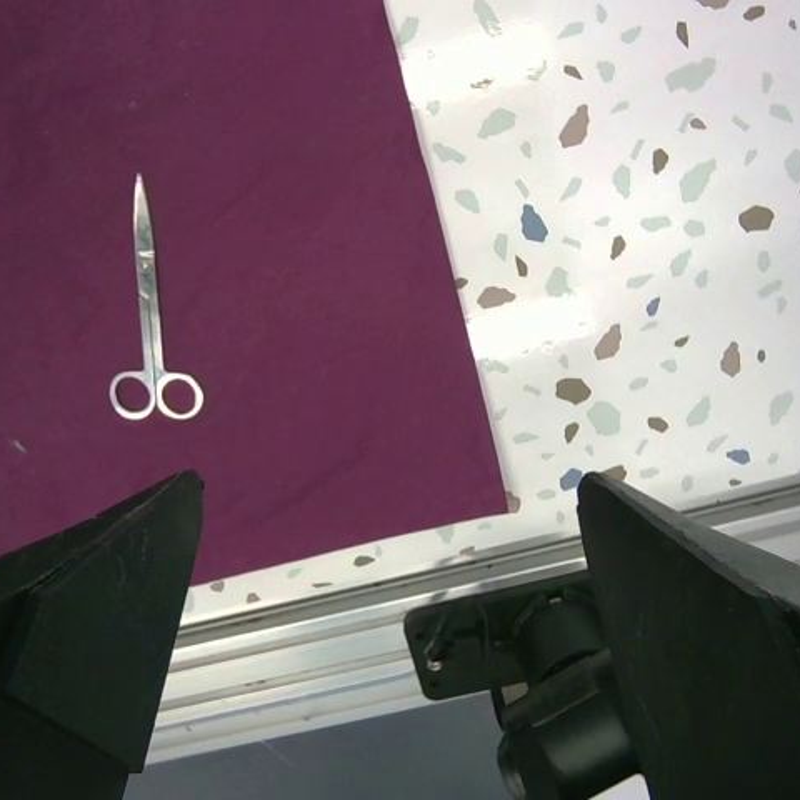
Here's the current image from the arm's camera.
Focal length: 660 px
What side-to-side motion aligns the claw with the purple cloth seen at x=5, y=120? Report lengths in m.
left 0.200

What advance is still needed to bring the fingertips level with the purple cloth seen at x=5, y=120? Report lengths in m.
0.246

